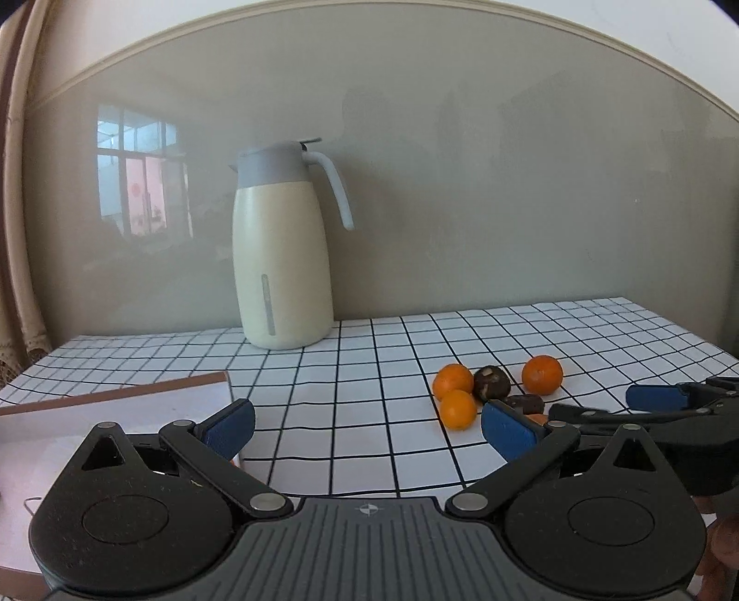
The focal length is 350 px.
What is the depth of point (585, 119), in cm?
46.4
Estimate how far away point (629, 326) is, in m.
0.439
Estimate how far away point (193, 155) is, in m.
0.467
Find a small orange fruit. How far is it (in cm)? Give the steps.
Location: (457, 409)
Endpoints: (457, 389), (457, 429)
Apparent span = 429 - 389 = 40 px
True span ≈ 3.3 cm
Distance from the camera = focal length * true span / apparent span = 350 * 3.3 / 40 = 28.9 cm
